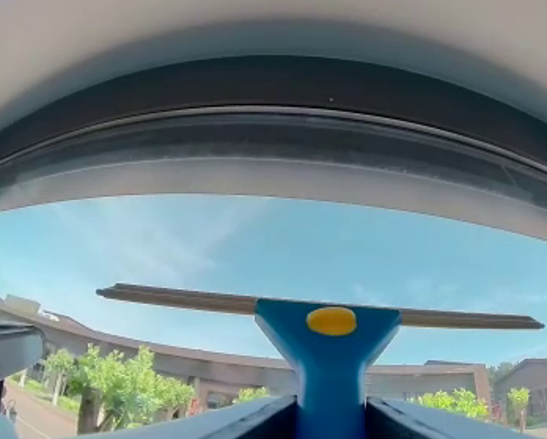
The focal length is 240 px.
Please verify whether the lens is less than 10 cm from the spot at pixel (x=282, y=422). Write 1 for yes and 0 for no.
1
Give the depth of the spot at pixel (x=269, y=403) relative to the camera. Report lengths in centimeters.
about 7.4 cm
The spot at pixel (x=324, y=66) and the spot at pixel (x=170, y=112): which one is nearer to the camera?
the spot at pixel (x=324, y=66)
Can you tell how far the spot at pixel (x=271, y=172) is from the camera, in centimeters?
about 53.6 cm
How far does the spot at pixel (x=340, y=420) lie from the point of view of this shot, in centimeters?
about 6.7 cm
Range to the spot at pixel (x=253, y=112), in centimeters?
about 41.5 cm
